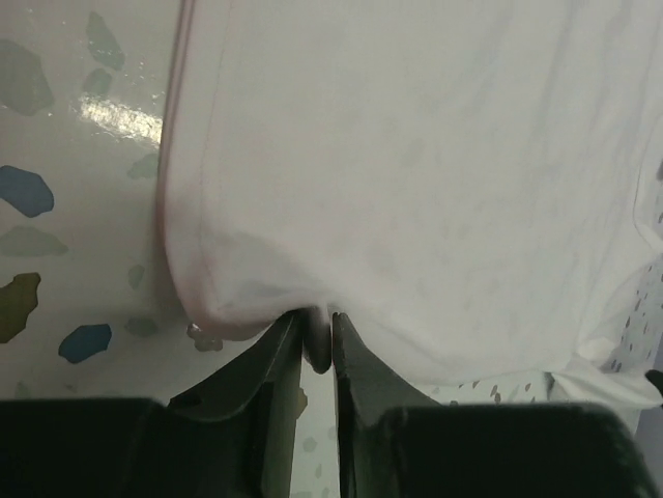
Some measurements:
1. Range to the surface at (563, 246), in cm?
34.1
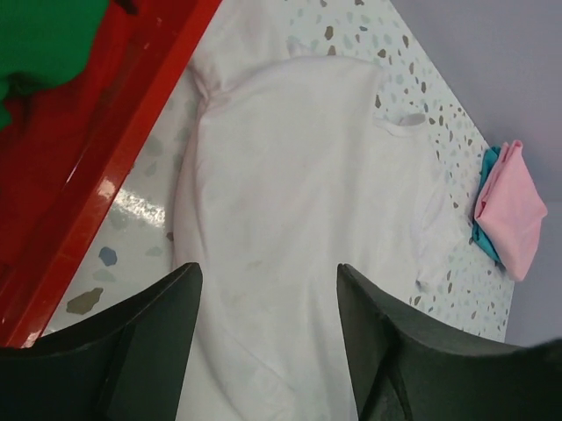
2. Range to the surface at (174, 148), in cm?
29.7
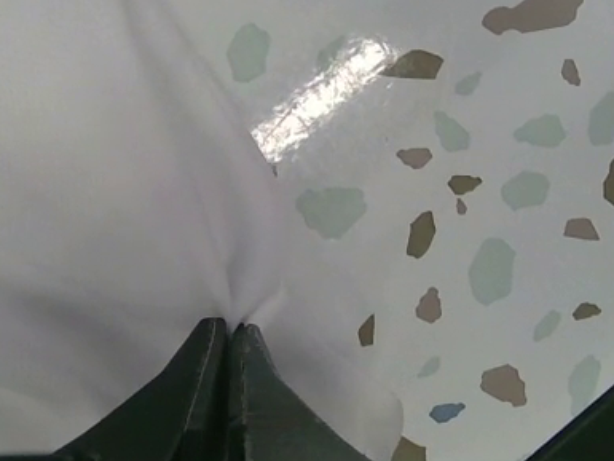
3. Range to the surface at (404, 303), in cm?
18.7
